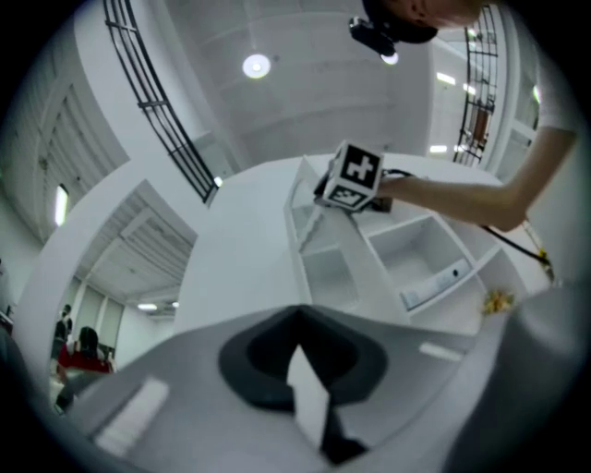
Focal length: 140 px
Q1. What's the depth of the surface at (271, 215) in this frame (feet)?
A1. About 3.8 ft.

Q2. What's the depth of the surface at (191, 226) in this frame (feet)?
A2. About 4.1 ft.

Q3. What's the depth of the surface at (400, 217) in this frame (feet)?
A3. About 2.4 ft.

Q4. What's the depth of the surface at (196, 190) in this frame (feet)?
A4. About 5.4 ft.

